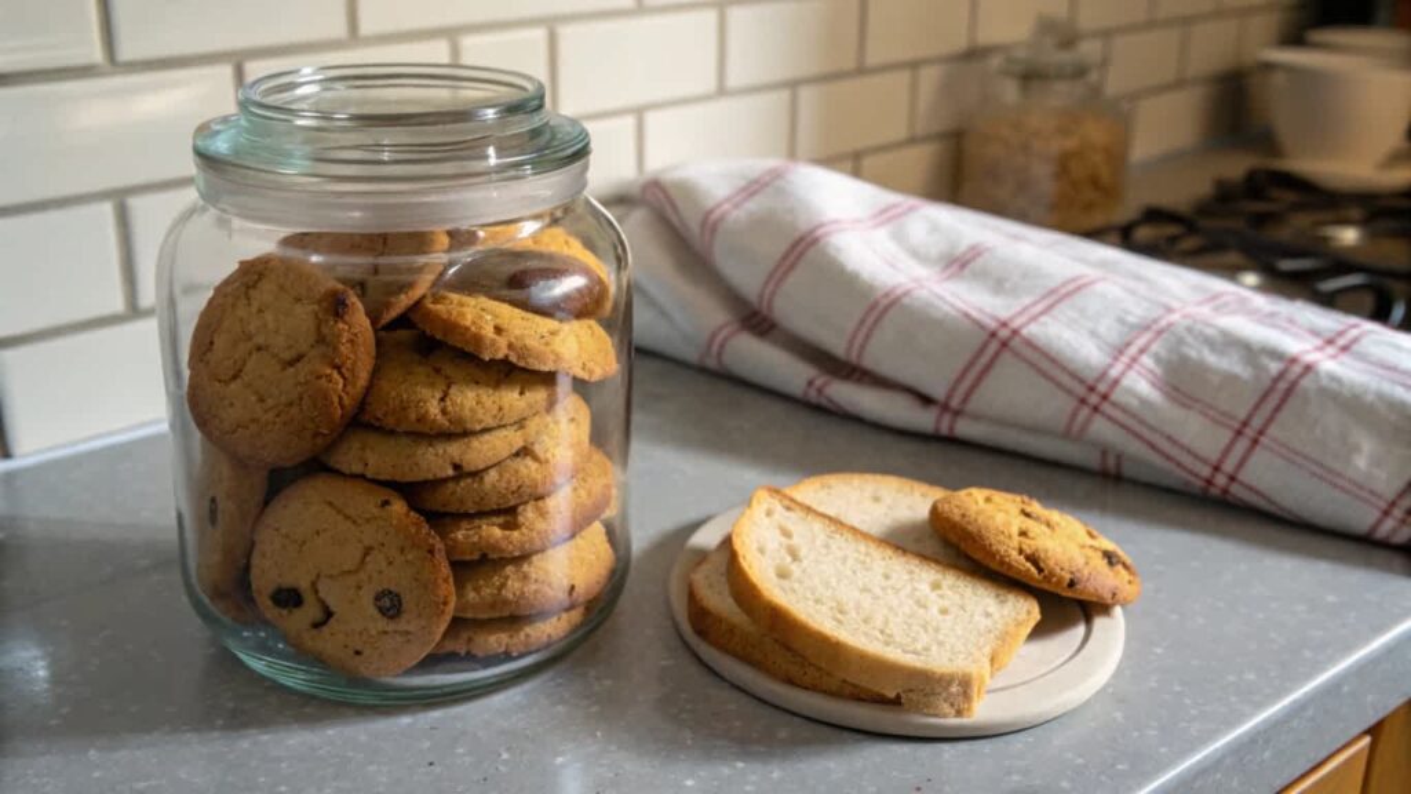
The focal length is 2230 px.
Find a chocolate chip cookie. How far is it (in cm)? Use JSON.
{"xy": [277, 361], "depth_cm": 74.8}
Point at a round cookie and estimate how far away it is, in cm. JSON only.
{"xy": [426, 451], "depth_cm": 74.2}
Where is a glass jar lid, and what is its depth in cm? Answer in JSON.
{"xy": [392, 149], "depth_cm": 74.1}
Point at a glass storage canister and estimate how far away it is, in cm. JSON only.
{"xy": [396, 382], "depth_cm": 74.4}
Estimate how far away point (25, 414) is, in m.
0.957
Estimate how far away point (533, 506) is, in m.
0.766
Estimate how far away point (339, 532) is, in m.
0.743
